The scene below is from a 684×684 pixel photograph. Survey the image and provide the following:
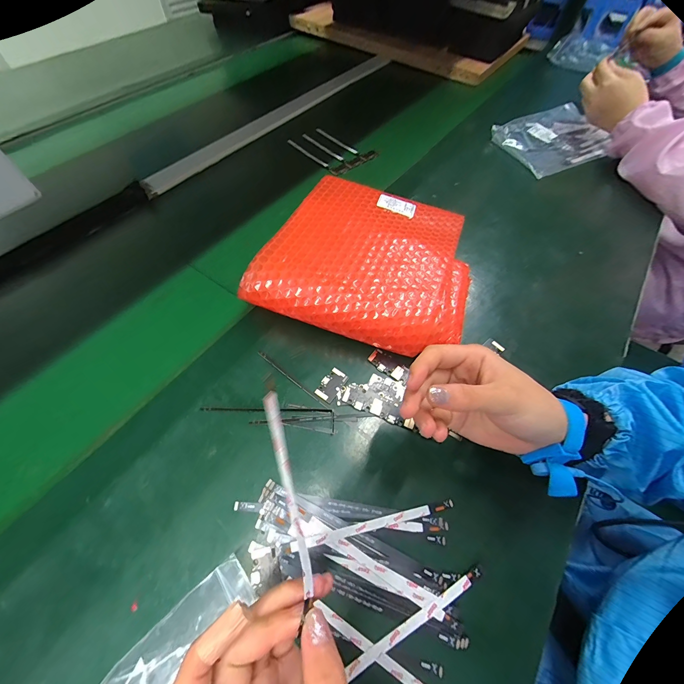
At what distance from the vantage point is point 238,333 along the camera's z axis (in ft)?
1.138

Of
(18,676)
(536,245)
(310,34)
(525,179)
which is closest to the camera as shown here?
(18,676)

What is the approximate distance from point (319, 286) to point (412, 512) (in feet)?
0.764

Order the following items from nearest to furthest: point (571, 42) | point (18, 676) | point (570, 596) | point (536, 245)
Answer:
point (18, 676)
point (570, 596)
point (536, 245)
point (571, 42)

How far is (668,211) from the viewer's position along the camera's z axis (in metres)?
0.436

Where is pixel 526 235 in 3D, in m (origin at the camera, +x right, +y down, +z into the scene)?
(0.281, -0.162, 0.454)

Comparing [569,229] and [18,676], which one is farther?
[569,229]

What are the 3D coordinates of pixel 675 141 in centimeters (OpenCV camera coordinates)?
(50.7, -30.5, 45.2)

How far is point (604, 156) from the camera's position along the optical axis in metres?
0.503

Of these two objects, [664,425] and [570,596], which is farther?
[570,596]

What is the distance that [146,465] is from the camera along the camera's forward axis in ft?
0.899

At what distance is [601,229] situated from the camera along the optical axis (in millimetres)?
444

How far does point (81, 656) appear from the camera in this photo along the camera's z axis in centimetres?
21.2

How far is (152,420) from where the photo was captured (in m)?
0.294

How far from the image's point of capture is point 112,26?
1.760 metres

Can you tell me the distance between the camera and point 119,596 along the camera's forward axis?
228 millimetres

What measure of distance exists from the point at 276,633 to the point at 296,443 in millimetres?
155

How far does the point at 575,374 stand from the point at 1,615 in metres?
0.562

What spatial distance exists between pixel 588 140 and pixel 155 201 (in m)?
0.749

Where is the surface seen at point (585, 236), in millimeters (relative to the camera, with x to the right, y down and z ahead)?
(365, -158, 447)

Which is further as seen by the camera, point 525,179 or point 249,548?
point 525,179

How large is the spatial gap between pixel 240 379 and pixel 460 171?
1.631ft

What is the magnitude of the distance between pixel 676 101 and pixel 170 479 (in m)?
0.968
